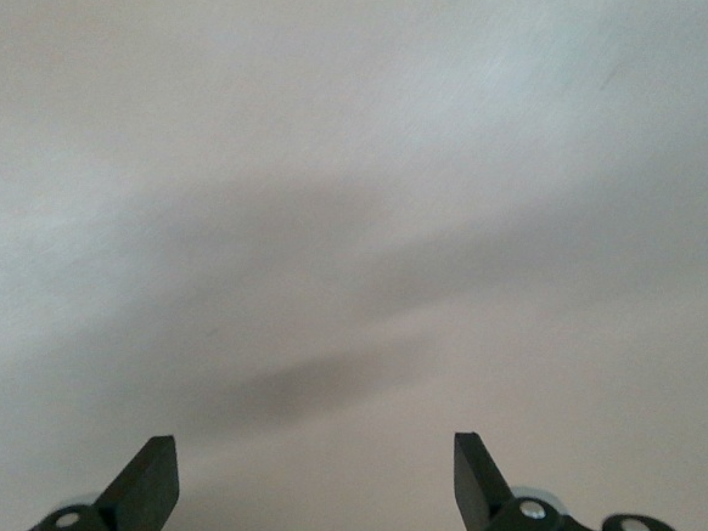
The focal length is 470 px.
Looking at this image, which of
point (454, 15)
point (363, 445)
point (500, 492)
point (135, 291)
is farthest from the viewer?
point (363, 445)

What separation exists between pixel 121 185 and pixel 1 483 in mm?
210

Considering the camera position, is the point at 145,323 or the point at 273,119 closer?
the point at 273,119

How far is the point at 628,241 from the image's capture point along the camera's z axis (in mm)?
258

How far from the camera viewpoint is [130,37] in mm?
232

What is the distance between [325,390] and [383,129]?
0.152 meters

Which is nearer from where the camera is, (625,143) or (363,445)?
(625,143)

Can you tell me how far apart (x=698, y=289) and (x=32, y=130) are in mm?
372

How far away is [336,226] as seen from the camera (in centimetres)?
25.5

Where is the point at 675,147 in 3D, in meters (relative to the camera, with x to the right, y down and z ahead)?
(0.168, -0.062, 0.247)

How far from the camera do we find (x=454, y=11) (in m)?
0.231

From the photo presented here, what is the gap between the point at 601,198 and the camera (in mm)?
253

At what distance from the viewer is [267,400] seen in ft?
0.911

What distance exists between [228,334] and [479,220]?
15.4 cm

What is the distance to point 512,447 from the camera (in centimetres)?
28.7

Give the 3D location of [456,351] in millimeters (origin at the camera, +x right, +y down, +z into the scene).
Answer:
(59, 50, 272)

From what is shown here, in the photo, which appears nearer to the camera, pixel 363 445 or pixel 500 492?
pixel 500 492

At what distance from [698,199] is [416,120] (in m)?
0.158

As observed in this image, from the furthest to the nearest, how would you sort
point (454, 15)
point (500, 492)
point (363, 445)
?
point (363, 445) > point (454, 15) > point (500, 492)

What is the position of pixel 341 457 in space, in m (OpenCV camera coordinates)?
(-0.008, 0.118, 0.287)

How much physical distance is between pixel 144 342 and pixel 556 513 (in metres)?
0.235

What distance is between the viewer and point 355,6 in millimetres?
230

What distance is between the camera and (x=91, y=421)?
0.920 ft
